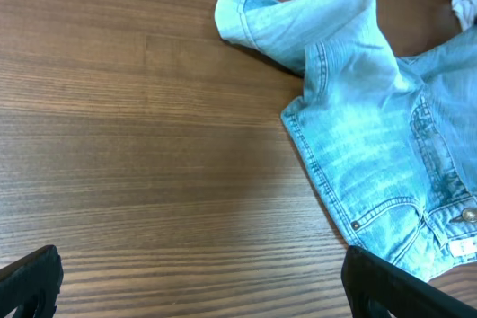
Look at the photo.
- the brass button located at [470, 214] axial distance ahead of gripper: 222 millimetres
- the brass button located at [470, 214] side-to-side offset relative to the gripper: 332 millimetres right
